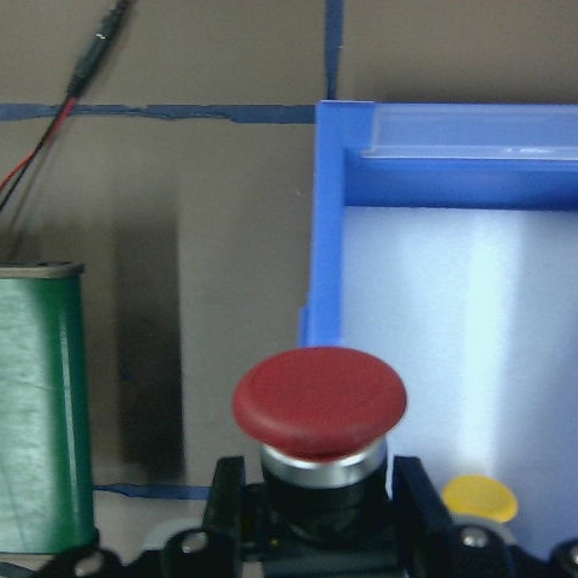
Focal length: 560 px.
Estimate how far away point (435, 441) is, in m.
0.32
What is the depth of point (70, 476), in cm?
29.4
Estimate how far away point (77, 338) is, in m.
0.29
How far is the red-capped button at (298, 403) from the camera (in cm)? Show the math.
Real size ≈ 4.0 cm
Edges: (233, 403), (405, 403)
Size in the image = 405 - 233 = 172 px
Distance from the camera = focal length × real size / size in the image = 560 × 4.0 / 172 = 13.0 cm
